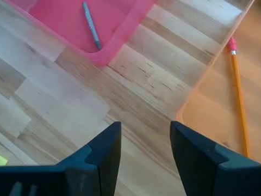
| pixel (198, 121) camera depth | 26.0 cm |
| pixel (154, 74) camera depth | 27.3 cm |
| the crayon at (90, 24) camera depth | 28.4 cm |
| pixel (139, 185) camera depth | 24.3 cm |
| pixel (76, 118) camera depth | 26.0 cm |
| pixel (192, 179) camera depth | 7.7 cm |
